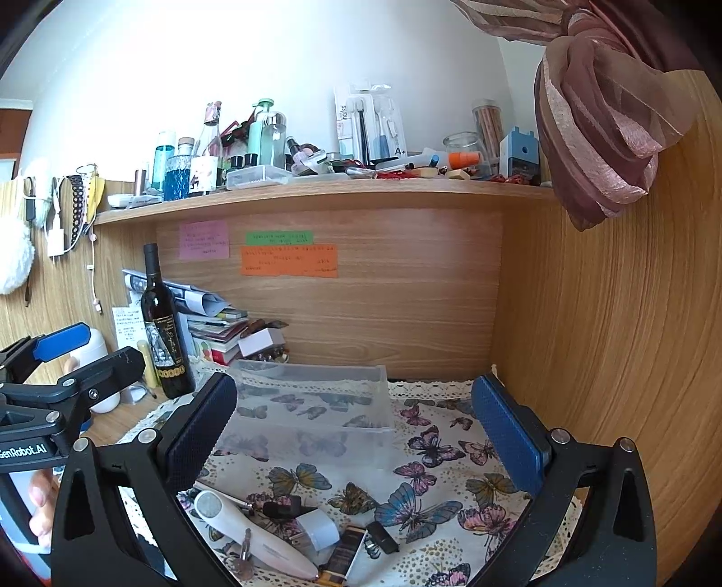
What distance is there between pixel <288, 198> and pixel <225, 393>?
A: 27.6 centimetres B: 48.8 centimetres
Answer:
A
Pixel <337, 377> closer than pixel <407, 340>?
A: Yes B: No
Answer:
A
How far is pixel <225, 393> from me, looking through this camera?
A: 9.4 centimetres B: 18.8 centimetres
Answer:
A
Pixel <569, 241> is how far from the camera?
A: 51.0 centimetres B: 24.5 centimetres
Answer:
B
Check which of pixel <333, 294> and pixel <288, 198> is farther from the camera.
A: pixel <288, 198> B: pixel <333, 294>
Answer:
B
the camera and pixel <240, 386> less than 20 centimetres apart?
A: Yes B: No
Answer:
B
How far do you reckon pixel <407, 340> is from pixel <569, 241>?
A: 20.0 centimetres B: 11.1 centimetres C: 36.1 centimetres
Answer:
C
